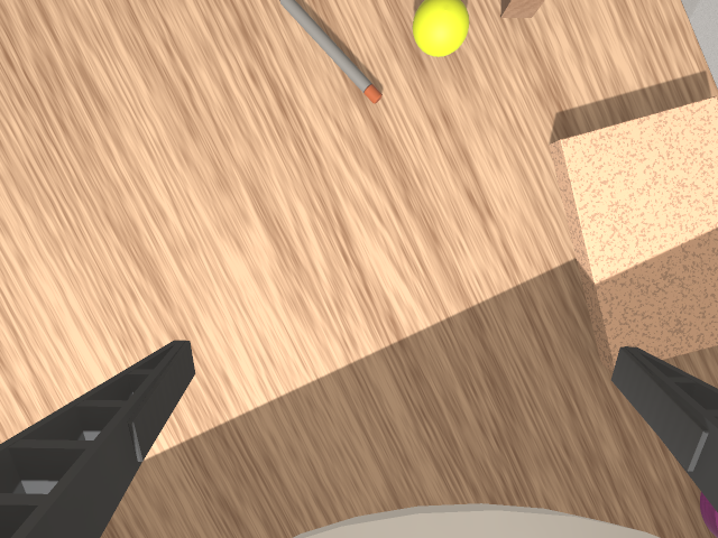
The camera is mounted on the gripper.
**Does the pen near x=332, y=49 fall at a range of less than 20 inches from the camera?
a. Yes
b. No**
a. Yes

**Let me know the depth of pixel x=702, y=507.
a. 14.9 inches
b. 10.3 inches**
a. 14.9 inches

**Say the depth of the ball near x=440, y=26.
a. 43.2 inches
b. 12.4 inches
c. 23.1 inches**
b. 12.4 inches

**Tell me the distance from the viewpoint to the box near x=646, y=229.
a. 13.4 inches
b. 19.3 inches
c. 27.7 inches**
a. 13.4 inches

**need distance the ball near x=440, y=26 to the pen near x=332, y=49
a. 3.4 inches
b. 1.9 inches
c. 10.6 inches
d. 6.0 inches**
a. 3.4 inches

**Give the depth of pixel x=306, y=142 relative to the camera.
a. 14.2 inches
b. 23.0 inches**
a. 14.2 inches

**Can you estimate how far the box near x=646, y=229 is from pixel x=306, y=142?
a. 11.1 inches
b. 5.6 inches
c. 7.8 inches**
a. 11.1 inches

